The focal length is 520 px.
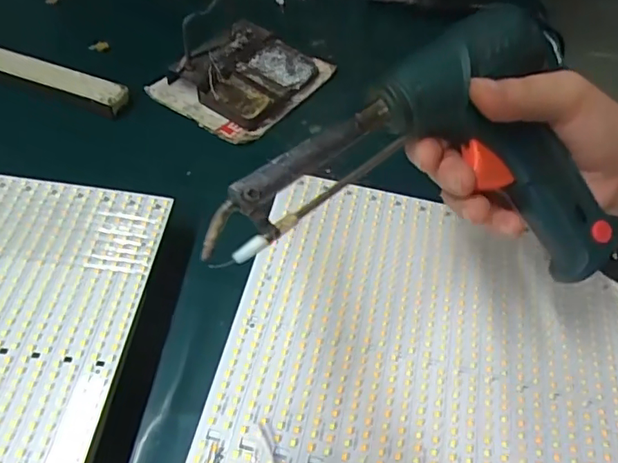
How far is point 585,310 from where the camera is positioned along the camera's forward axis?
1.083 ft

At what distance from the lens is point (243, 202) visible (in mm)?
213

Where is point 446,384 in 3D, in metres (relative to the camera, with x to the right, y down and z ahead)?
(0.079, 0.087, 0.295)

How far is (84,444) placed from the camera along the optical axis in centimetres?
26.2

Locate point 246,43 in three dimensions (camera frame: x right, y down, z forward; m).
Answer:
(-0.062, -0.188, 0.516)

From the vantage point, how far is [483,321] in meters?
0.321

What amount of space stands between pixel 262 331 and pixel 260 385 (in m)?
0.033

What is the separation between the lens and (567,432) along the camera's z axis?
0.924 ft

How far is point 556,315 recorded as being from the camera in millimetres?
325

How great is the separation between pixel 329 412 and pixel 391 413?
0.034 meters

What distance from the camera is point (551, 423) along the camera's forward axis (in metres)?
0.284

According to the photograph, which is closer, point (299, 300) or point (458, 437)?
point (458, 437)

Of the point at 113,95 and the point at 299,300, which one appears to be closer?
the point at 299,300

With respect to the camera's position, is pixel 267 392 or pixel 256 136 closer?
pixel 267 392

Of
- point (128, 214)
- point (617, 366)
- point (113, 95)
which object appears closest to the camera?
point (617, 366)

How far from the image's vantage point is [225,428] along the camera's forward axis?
10.75 inches

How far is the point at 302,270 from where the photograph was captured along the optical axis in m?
0.337

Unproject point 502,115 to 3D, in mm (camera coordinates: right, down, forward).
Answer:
(88, -53, 235)

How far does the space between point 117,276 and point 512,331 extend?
248 mm

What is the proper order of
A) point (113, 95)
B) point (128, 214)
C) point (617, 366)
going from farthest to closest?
point (113, 95) → point (128, 214) → point (617, 366)

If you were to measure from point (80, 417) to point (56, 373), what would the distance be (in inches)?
1.24

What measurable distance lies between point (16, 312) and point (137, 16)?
416 mm

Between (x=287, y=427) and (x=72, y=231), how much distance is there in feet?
0.620
